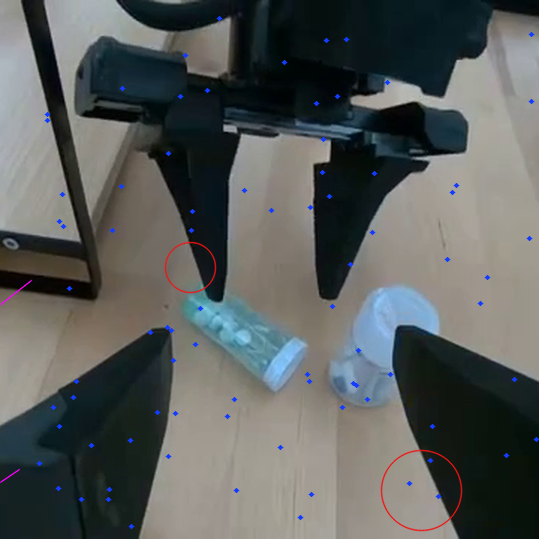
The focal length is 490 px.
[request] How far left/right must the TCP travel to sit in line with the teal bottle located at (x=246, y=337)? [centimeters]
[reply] Left: 1.2 cm
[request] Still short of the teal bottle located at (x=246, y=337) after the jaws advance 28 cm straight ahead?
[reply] No
